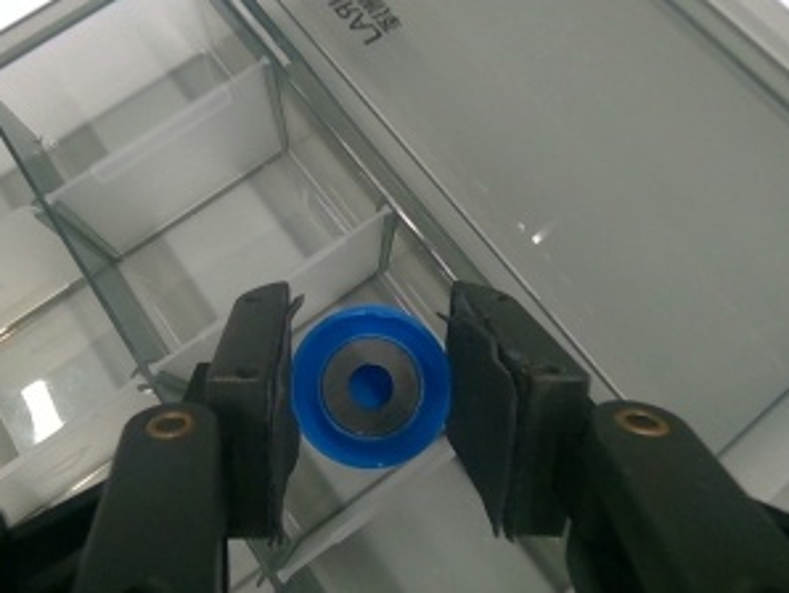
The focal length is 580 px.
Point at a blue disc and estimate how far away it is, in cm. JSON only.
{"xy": [385, 427], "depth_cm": 9.0}
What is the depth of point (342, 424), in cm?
9.1
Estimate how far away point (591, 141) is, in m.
0.170
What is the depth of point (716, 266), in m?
0.158
